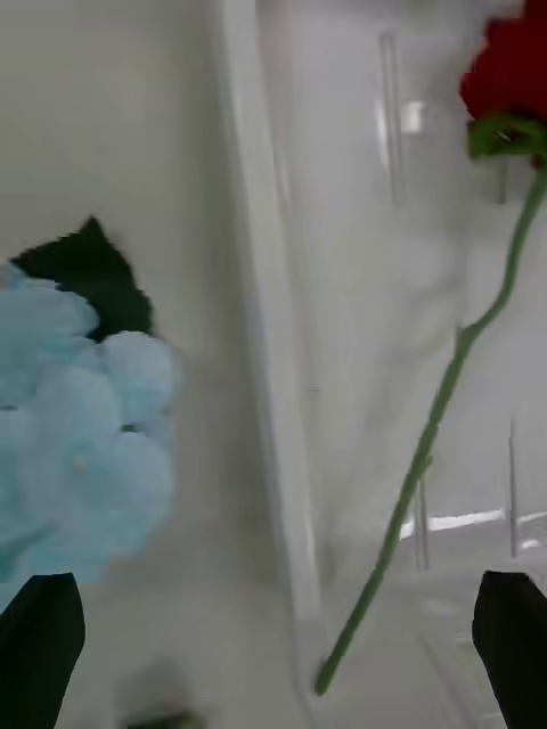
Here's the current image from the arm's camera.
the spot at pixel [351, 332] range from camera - 21 cm.
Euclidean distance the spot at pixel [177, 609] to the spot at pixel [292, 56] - 27 cm.
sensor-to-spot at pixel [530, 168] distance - 21 cm.
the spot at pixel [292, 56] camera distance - 19 cm.
